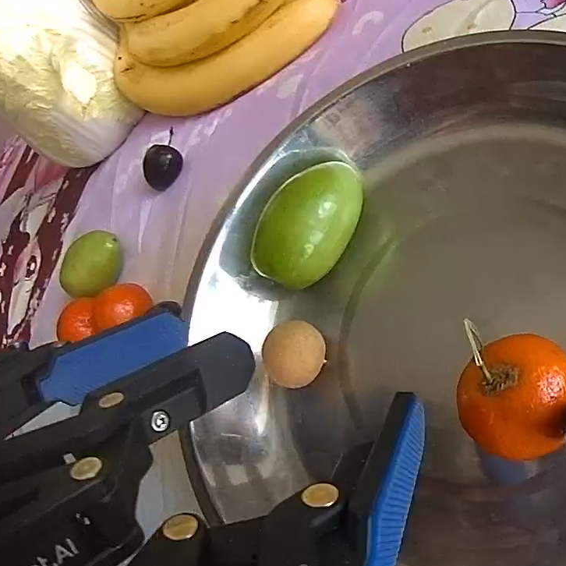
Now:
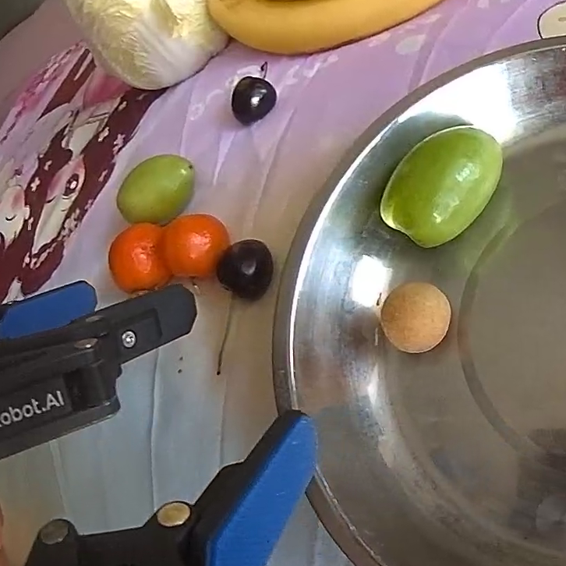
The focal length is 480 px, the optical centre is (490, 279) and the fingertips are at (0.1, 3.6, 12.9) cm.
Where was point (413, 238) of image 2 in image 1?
[282, 282]
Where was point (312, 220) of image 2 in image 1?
[197, 278]
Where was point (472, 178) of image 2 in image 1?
[331, 213]
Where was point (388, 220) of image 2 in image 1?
[256, 268]
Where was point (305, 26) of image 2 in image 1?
[200, 85]
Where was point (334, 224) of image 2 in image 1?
[216, 278]
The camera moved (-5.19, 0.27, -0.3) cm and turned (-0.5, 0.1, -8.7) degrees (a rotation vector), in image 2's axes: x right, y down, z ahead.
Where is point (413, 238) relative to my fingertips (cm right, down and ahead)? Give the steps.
Same point in image 1: (282, 282)
Lens distortion: too large to triangulate
Estimated depth ≈ 17.9 cm
Right of the camera = (x - centre x) × depth / focal length = (413 - 490) × 17.9 / 480 = -2.9 cm
Down from the camera = (y - centre y) × depth / focal length = (238 - 279) × 17.9 / 480 = -1.5 cm
From the fingertips = (right, down, depth) - fingertips = (-2.9, -1.5, 17.9) - (0.1, 3.6, 12.9) = (-3.0, -5.1, 5.0) cm
Would the fingertips close on that exact spot? no
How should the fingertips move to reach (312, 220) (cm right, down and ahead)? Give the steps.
Same point in image 1: (197, 278)
Lens distortion: too large to triangulate
Estimated depth ≈ 17.6 cm
Right of the camera ≈ -6.9 cm
Down from the camera ≈ -2.3 cm
From the fingertips = (right, down, depth) - fingertips = (-6.9, -2.3, 17.6) - (0.1, 3.6, 12.9) = (-7.0, -5.9, 4.7) cm
Would the fingertips close on that exact spot? no
